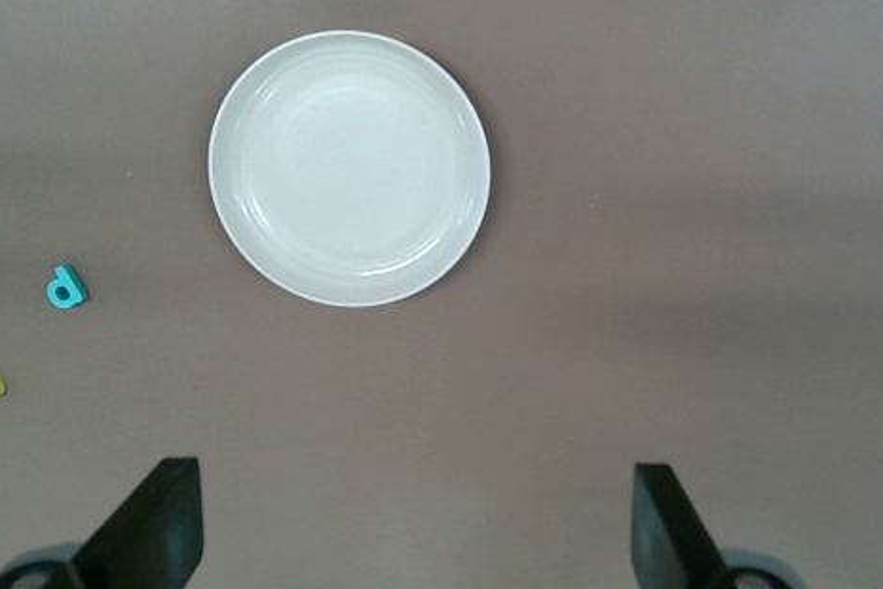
What's the z-distance of the plate @ 350,171 from the camera?
Approximately 54.1cm.

The plate @ 350,171 sideways from the fingers: how far?
7.5cm left, approximately.

